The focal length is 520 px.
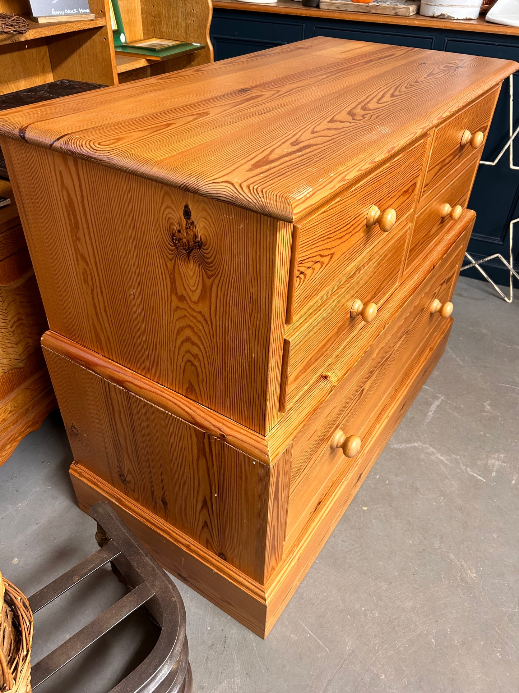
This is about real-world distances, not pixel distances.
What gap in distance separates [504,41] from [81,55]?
1656 mm

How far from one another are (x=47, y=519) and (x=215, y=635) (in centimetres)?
55

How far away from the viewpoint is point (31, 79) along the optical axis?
5.62 feet

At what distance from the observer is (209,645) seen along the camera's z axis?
116 cm

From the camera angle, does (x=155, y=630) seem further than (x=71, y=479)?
No

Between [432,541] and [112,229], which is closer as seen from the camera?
[112,229]

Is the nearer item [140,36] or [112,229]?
[112,229]

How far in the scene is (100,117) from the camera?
837 mm

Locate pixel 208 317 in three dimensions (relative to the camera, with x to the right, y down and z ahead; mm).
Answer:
(-79, -45, 808)

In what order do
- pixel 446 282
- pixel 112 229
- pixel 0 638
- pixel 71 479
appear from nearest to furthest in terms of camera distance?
pixel 0 638
pixel 112 229
pixel 71 479
pixel 446 282

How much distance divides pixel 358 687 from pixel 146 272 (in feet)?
3.16

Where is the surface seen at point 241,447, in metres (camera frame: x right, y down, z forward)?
(-0.03, 0.17, 0.88)

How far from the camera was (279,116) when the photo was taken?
2.88ft

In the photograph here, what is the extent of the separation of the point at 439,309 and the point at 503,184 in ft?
3.53

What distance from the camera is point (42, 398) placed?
4.66 feet

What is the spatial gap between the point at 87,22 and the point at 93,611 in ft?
5.16

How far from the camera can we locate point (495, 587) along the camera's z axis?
4.25 ft

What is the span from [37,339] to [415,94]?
1.06m

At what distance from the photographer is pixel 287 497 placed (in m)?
1.02

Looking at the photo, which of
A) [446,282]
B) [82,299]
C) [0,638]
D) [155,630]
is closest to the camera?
[0,638]

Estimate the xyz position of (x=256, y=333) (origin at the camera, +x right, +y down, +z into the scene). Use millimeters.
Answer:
(-4, -19, 766)

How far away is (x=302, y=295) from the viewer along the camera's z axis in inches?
30.5

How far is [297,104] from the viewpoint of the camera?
94 centimetres
